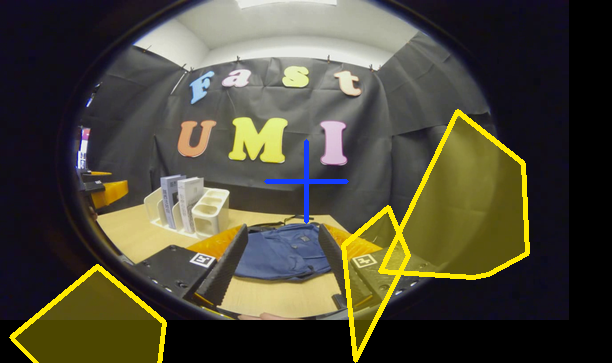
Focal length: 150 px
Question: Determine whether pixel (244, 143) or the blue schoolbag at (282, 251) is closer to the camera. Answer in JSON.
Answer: {"value": "blue schoolbag at (282, 251)"}

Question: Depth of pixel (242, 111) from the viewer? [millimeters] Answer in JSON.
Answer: {"value_mm": 863}

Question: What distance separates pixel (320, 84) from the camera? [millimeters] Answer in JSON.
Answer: {"value_mm": 835}

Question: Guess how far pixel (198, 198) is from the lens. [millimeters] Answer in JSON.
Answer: {"value_mm": 516}

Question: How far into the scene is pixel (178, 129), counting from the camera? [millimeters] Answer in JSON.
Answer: {"value_mm": 883}

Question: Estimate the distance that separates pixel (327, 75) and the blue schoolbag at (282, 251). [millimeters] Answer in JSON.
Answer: {"value_mm": 1240}

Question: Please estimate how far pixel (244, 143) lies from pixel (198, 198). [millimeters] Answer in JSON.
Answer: {"value_mm": 480}

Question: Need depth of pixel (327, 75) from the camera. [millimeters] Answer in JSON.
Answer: {"value_mm": 824}

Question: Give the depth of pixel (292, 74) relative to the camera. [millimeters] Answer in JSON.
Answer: {"value_mm": 862}

